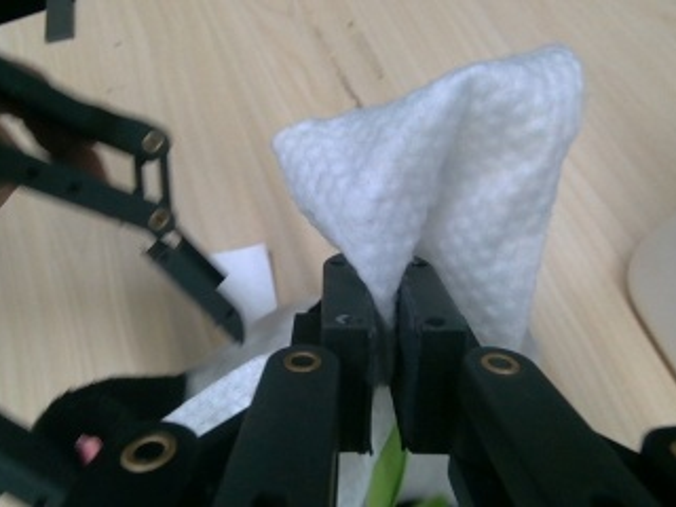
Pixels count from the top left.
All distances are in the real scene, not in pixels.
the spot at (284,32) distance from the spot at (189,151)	11.6 cm.
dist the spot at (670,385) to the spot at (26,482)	27.5 cm.
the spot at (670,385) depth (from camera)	23.3 cm.
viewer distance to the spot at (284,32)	33.4 cm.
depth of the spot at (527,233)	10.1 cm.
